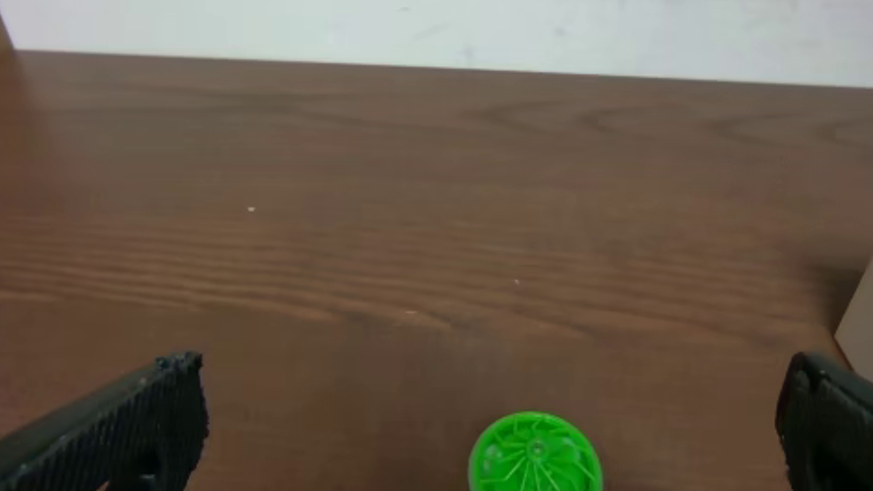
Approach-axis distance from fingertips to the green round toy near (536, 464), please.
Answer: 8.5 cm
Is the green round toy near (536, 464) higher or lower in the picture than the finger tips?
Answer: lower
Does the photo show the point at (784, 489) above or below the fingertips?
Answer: below
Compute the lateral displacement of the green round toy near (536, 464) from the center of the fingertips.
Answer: right: 2.1 cm
